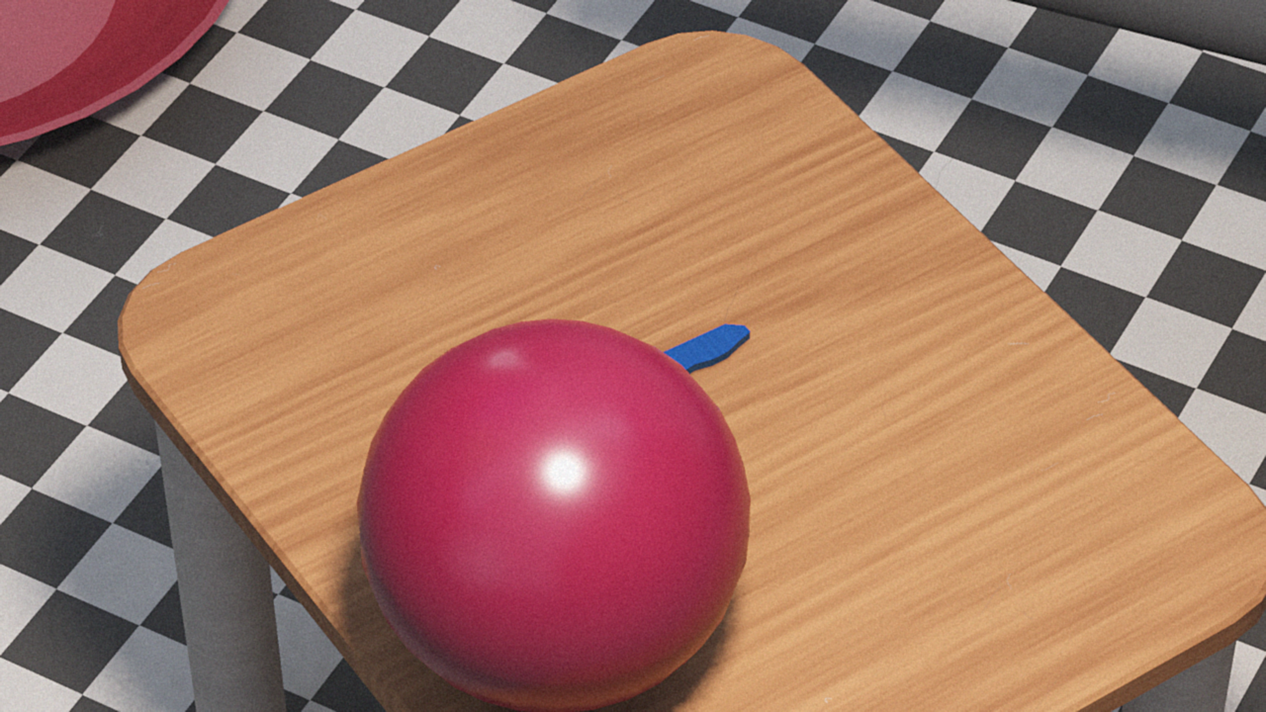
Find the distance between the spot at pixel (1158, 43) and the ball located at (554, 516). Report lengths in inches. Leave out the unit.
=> 16.5
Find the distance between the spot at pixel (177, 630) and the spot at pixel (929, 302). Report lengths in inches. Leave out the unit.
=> 8.4
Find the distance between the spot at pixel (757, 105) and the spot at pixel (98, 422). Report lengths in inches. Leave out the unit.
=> 8.3
